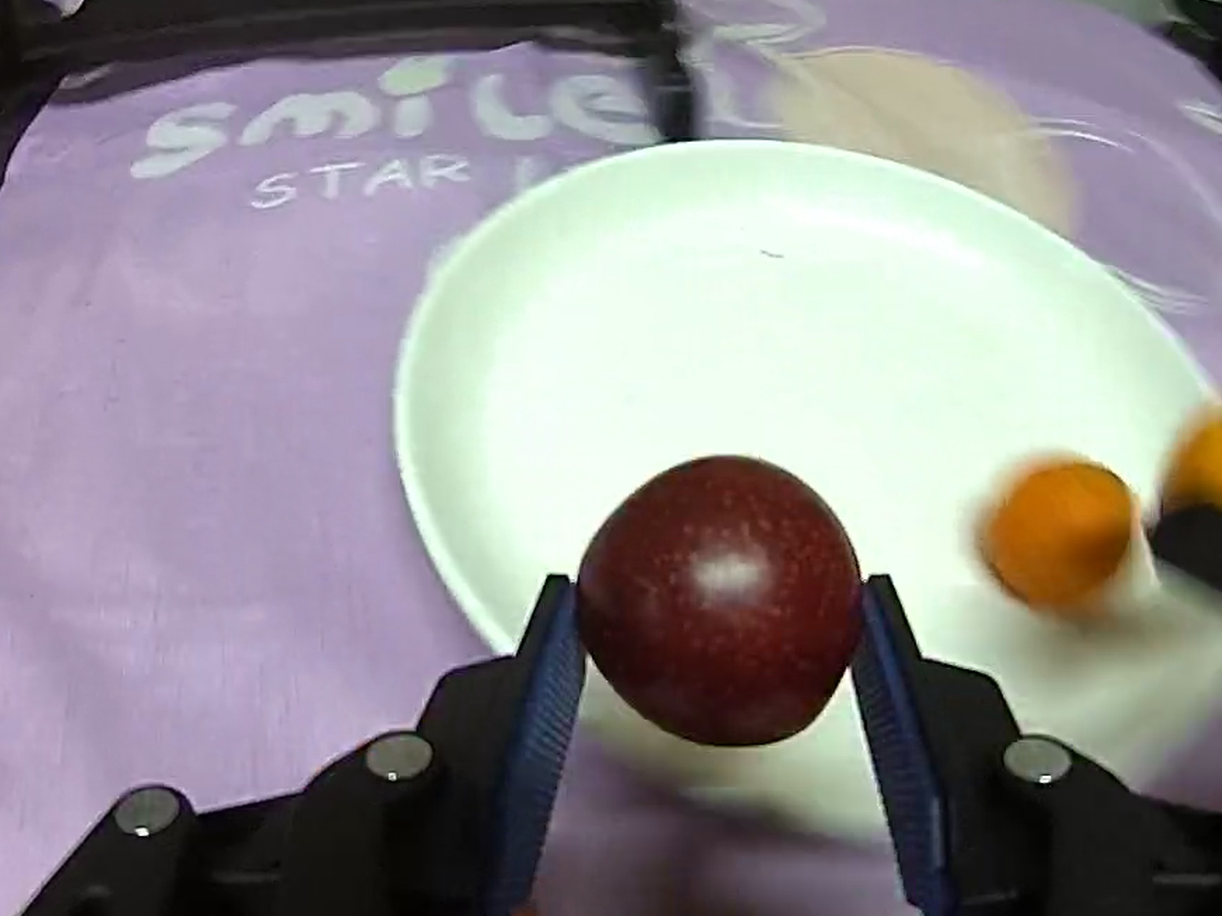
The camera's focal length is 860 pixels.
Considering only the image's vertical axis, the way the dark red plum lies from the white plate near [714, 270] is down.
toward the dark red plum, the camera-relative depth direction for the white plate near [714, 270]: closer
